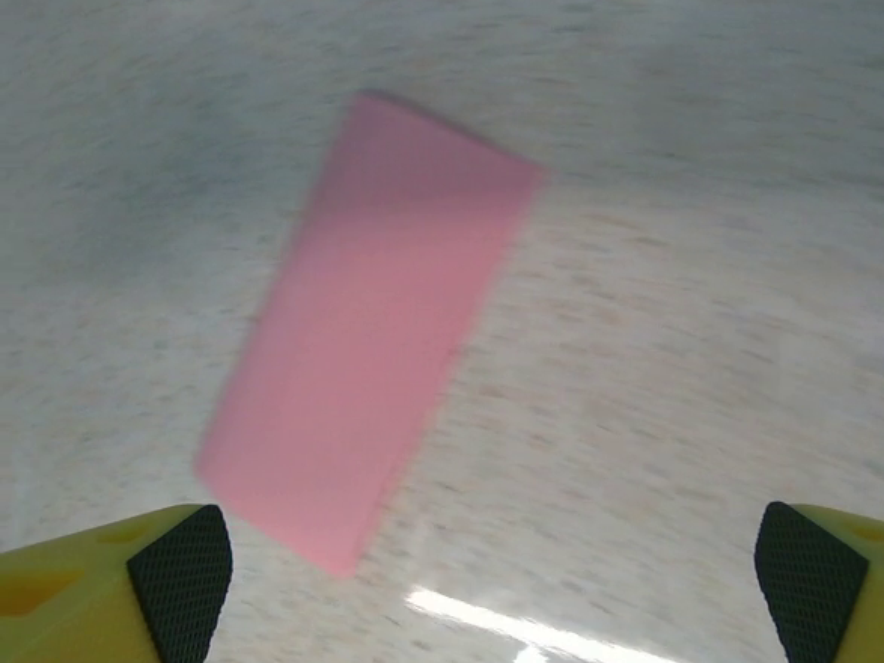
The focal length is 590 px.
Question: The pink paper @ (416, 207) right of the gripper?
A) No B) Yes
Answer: A

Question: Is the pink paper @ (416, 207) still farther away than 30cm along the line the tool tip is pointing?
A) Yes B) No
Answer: B

